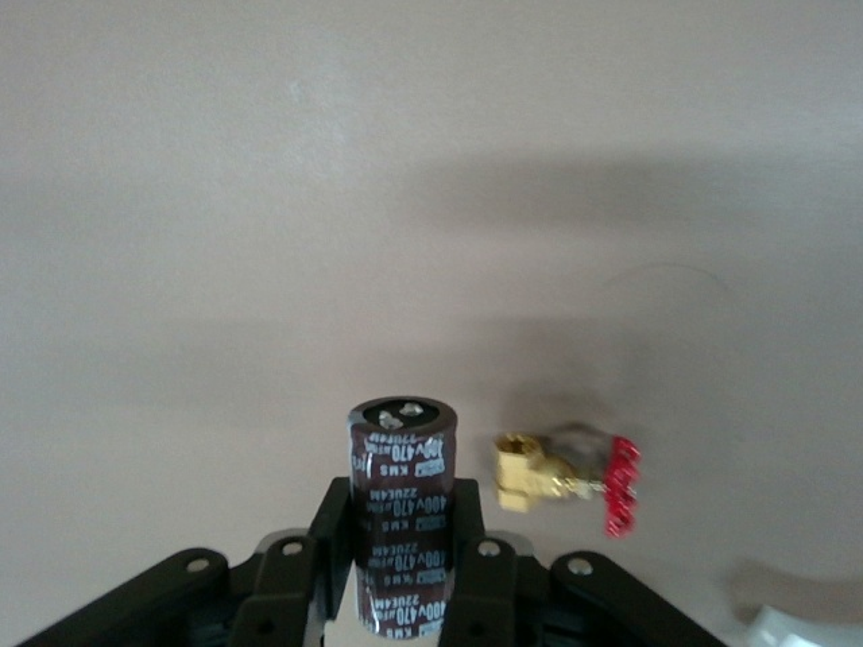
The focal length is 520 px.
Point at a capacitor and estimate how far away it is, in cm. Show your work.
Pixel: (399, 485)
Endpoints: (356, 517), (451, 517)
Apparent size = 451 - 356 = 95 px
Physical size ≈ 2.5 cm
Depth = focal length * physical size / apparent size = 520 * 2.5 / 95 = 13.7 cm
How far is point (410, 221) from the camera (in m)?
0.265
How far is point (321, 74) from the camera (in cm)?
24.9
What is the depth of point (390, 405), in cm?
14.7
